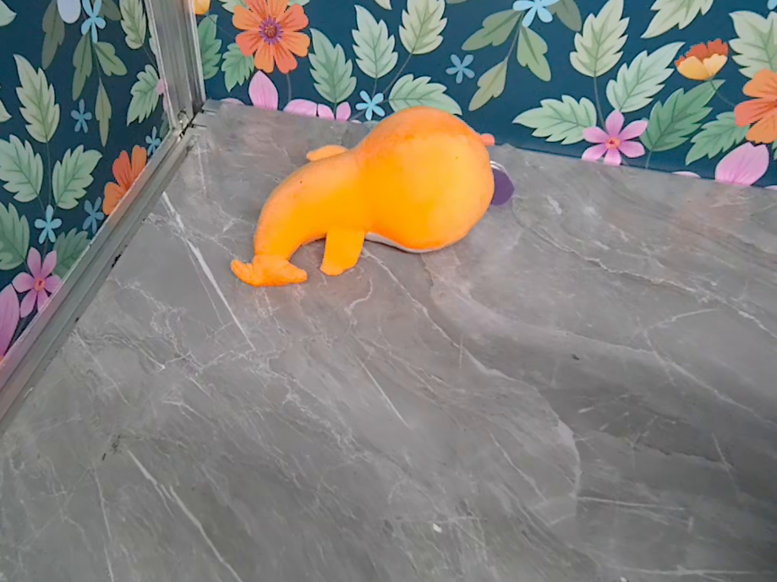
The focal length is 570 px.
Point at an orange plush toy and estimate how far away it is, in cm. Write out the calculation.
Pixel: (407, 189)
Endpoints: (259, 221), (489, 161)
Size in pixels = sqrt((489 - 259)^2 + (221 - 161)^2) = 238 px
Physical size: about 18.9 cm
Depth = focal length * physical size / size in pixels = 570 * 18.9 / 238 = 45.3 cm
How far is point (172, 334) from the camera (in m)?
0.44
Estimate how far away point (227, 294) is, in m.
0.47
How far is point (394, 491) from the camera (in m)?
0.36
